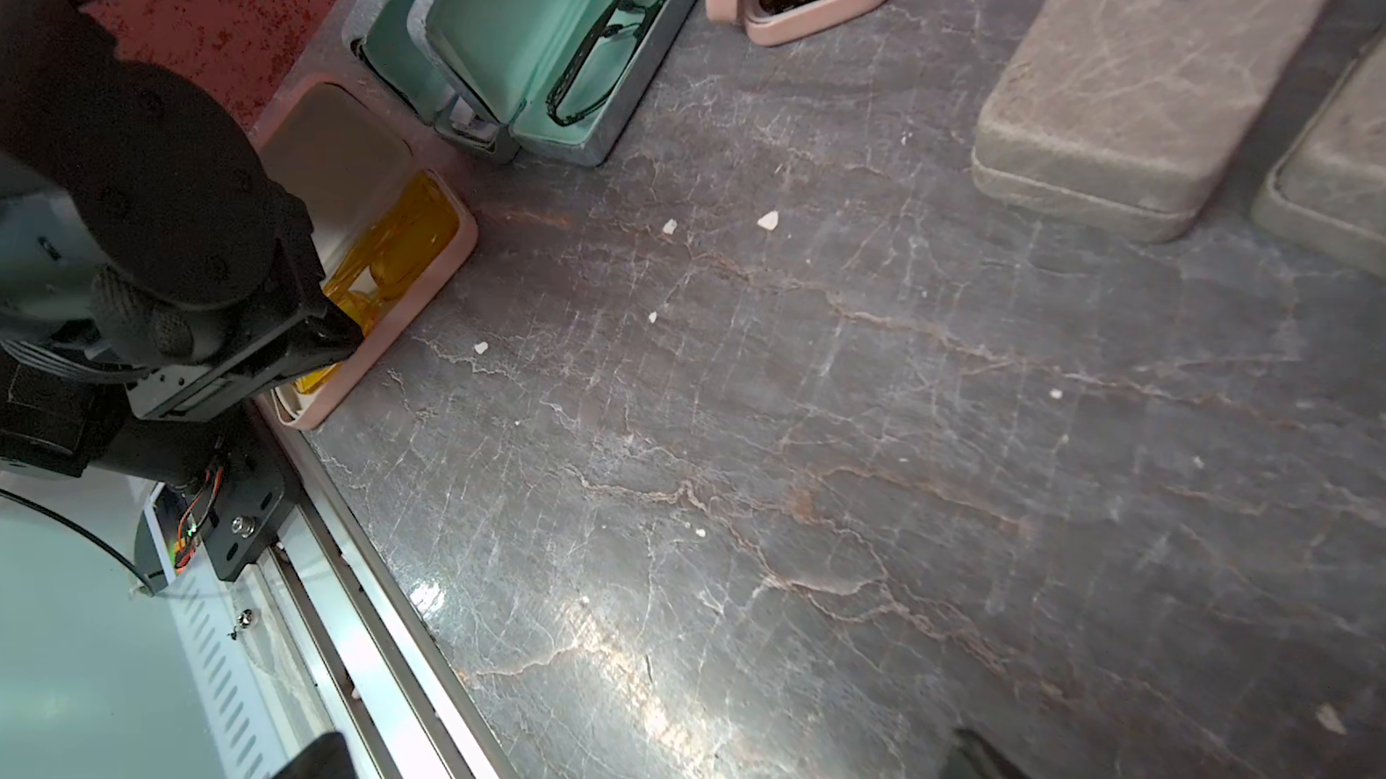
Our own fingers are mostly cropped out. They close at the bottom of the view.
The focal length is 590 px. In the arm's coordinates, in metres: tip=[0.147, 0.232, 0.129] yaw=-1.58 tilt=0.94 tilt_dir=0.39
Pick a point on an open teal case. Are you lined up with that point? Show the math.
Open teal case: at (505, 17)
Spot straight below the gripper: (812, 730)
Offset right in the image ≈ -0.116 m
Offset up in the image ≈ 0.315 m
Image right, in the arm's axes = (cos(yaw), sin(yaw)) = (cos(-1.58), sin(-1.58)) = (-0.009, -1.000)
Image up, in the arm's axes = (-sin(yaw), cos(yaw)) = (1.000, -0.009)
Move = offset right · image right + offset up · image up = -0.116 · (-0.009, -1.000) + 0.315 · (1.000, -0.009) = (0.316, 0.113) m
New position = tip + move = (0.147, 0.232) + (0.316, 0.113) = (0.463, 0.345) m
Distance to move = √(0.316² + 0.113²) = 0.336 m
Lined up (within 0.02 m)? 0.336 ≥ 0.02, so no
